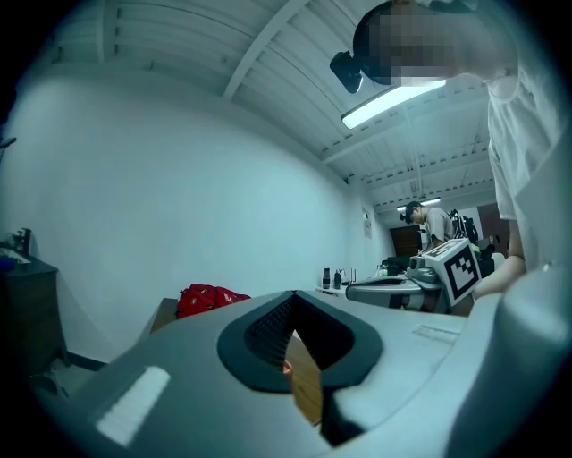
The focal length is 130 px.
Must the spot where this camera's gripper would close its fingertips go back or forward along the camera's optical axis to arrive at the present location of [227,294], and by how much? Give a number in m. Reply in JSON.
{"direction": "forward", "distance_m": 0.614}

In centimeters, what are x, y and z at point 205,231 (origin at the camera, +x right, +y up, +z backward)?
(-59.8, -2.0, -88.8)

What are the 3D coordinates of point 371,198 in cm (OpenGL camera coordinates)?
(208.3, 75.8, -300.8)

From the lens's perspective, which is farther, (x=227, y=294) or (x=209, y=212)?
(x=209, y=212)

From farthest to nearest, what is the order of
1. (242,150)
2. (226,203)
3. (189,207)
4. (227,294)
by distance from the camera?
(242,150), (226,203), (189,207), (227,294)

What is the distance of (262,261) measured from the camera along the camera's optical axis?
45.61 inches

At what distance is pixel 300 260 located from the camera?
145.8 cm

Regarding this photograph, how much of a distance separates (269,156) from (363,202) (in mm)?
2080

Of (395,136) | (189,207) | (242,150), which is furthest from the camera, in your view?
(395,136)

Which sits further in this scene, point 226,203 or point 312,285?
point 312,285

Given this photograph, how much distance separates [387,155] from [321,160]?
48.24 inches

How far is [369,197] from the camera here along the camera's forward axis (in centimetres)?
288.6

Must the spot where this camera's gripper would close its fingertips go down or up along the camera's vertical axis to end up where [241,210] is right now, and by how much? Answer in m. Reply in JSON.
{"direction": "up", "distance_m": 0.204}

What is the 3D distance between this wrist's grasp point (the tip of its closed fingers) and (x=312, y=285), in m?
1.58

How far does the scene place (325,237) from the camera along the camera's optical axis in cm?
181.4

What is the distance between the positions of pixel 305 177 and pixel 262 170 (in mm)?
651

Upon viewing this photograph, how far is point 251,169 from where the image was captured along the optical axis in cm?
119.3

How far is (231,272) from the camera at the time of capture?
0.97 metres

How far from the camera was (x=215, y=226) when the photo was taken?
37.13 inches

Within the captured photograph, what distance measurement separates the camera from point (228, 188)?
1.03 m

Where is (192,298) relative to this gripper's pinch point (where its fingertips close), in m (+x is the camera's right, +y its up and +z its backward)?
(-0.508, -0.314, -0.466)

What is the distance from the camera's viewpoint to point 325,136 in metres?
1.73

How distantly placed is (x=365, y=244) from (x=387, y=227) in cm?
283.1

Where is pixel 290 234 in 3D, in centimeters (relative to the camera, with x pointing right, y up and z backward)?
(2.4, -6.7, -140.6)

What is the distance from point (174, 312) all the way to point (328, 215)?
1.96 meters

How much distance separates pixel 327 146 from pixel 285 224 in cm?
152.5

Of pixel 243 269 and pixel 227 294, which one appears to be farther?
pixel 243 269
